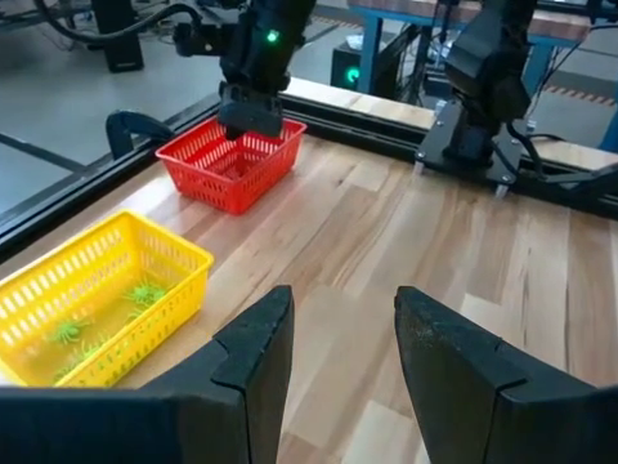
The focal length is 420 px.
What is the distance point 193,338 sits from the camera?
347 millimetres

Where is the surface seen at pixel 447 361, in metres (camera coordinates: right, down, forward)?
(0.025, 0.024, 0.075)

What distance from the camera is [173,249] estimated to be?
35.8 centimetres

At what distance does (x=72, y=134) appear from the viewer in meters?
2.343

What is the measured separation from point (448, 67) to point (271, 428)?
49.2 cm

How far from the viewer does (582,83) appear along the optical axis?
120.66 inches

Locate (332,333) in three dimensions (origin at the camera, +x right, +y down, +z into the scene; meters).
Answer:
(0.020, 0.086, 0.355)

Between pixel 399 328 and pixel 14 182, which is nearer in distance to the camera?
pixel 399 328

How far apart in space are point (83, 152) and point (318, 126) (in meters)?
2.018

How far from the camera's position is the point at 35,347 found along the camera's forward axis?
0.327 meters

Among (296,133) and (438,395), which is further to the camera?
(296,133)

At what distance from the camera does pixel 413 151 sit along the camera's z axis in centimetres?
56.4

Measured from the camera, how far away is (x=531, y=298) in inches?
15.49

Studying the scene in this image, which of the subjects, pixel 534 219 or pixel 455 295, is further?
pixel 534 219

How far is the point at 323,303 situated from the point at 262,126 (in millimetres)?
167

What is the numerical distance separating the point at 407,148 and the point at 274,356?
0.531m

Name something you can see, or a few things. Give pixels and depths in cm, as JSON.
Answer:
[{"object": "yellow basket", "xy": [19, 303], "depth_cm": 32.2}]

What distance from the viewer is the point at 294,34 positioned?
37.4cm
